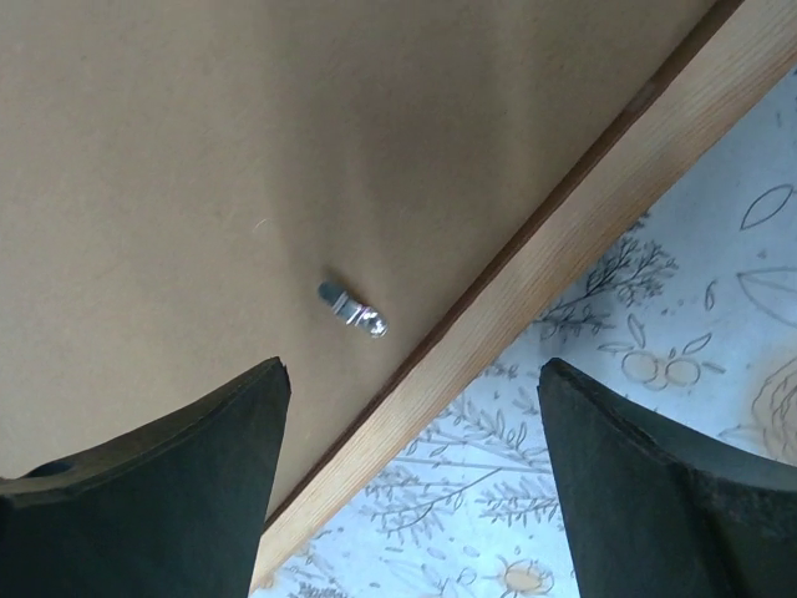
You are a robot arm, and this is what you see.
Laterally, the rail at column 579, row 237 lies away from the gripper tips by 4.1 cm to the right.
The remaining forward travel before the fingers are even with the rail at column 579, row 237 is 1.5 cm.
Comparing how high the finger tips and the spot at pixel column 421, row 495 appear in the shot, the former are higher.
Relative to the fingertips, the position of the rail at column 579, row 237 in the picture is higher.
